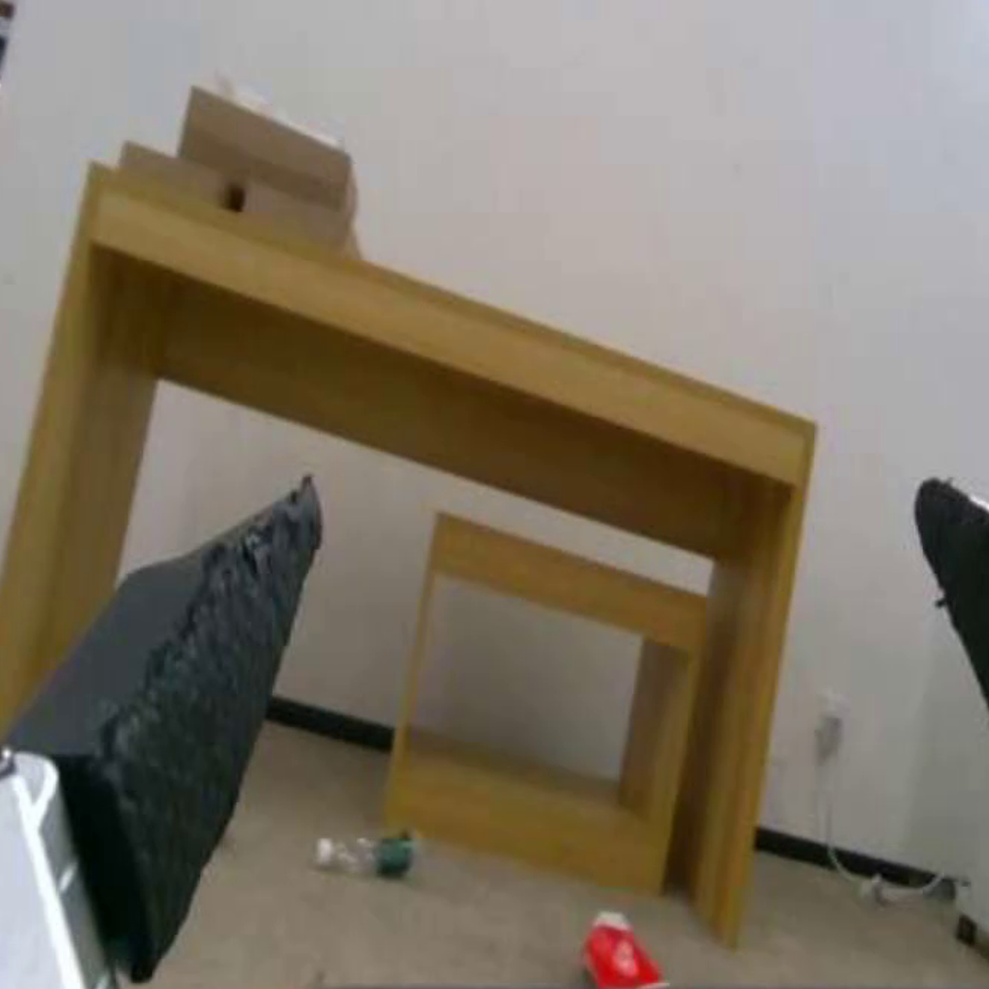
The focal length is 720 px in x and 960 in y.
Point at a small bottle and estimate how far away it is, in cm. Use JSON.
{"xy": [365, 854], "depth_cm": 116.7}
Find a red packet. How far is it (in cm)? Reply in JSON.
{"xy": [622, 953], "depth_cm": 105.9}
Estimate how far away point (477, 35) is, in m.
1.886
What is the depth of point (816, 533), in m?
2.024
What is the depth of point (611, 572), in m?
1.470
